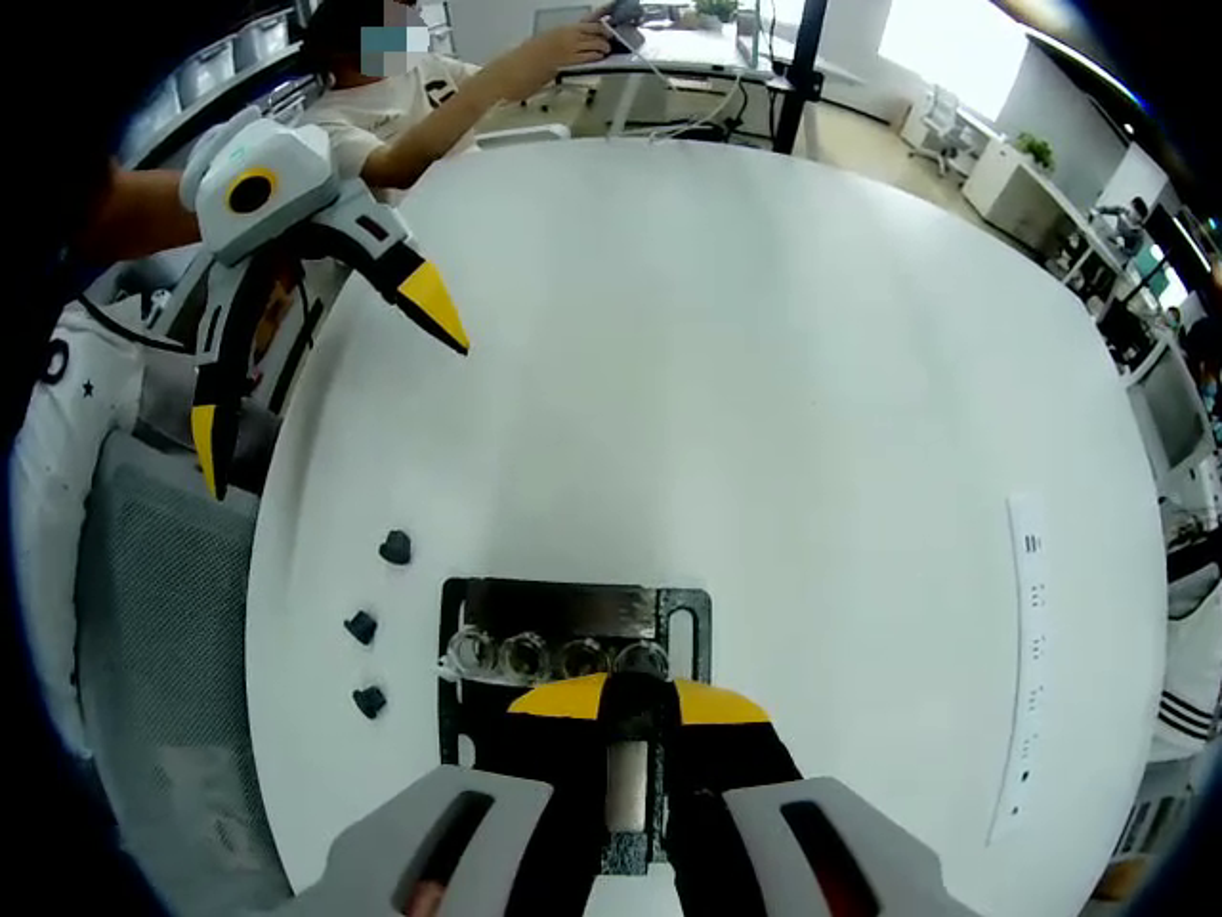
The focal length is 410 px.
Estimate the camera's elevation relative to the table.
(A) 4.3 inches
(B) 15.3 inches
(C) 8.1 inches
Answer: C
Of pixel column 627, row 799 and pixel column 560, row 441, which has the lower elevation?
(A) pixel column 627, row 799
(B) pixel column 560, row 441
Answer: B
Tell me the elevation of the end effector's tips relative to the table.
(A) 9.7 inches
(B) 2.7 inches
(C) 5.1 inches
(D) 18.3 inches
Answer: B
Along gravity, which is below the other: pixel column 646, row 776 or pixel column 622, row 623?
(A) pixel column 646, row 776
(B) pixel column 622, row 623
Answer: A
